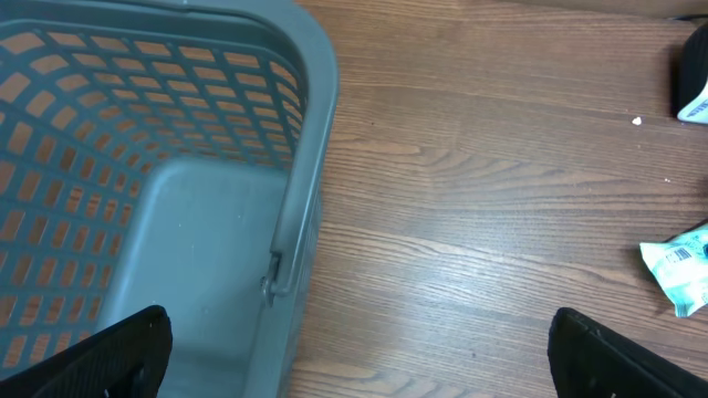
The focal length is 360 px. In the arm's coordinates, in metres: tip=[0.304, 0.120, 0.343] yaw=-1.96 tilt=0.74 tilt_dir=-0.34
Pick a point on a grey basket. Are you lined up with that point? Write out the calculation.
Grey basket: pixel (168, 95)
Where the gripper would land if lowered straight down: (367, 308)
Error right in the image ≈ -0.177 m
Error up in the image ≈ 0.185 m
Image right, in the arm's axes = (cos(yaw), sin(yaw)) = (cos(-1.96), sin(-1.96)) = (-0.379, -0.925)
Image up, in the arm's axes = (-sin(yaw), cos(yaw)) = (0.925, -0.379)
Move = error right × image right + error up × image up = -0.177 × (-0.379, -0.925) + 0.185 × (0.925, -0.379) = (0.238, 0.094) m
Goal = tip + move = (0.304, 0.120) + (0.238, 0.094) = (0.542, 0.214) m
Length of the move = √(0.238² + 0.094²) = 0.256 m
Lined up (within 0.02 m)? 0.256 ≥ 0.02, so no
